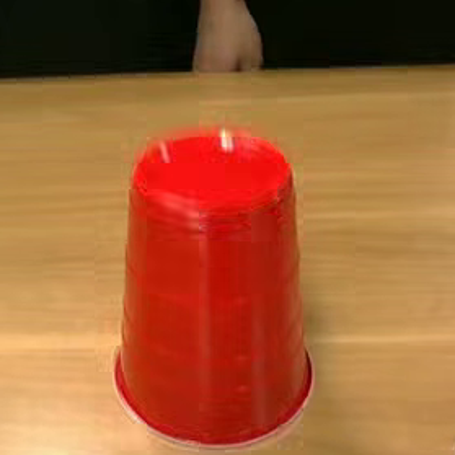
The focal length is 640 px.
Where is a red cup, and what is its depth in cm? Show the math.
Pixel: (214, 362)
Opposite edges: (213, 132), (213, 444)
Span in pixels = 444 - 132 = 312 px
Real span ≈ 13.1 cm
Distance = focal length × real span / span in pixels = 640 × 13.1 / 312 = 26.9 cm
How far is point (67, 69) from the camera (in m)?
0.68
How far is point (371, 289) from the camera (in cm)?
35.1
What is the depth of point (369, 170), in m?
0.46
